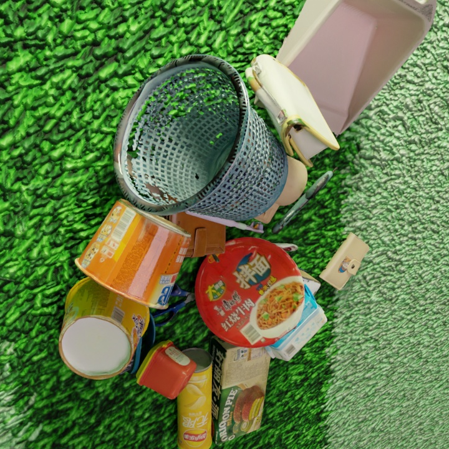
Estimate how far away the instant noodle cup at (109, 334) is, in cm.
86.9
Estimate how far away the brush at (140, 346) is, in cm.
97.8
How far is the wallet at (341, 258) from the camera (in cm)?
121.5
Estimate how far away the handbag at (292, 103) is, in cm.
83.5
